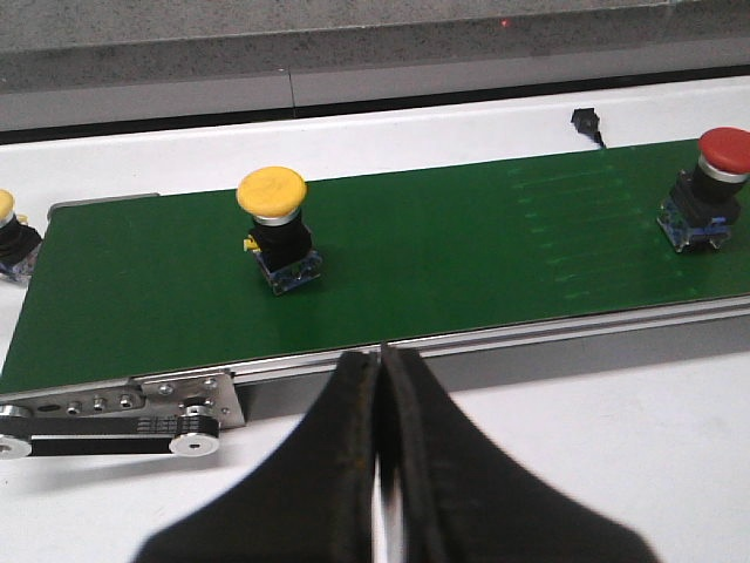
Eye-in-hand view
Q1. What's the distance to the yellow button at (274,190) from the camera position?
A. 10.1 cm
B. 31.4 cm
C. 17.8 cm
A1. B.

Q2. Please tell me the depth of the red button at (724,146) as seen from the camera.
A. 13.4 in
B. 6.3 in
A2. A.

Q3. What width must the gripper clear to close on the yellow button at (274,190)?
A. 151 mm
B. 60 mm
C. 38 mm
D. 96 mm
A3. C.

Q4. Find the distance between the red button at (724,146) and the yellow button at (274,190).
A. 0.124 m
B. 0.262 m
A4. B.

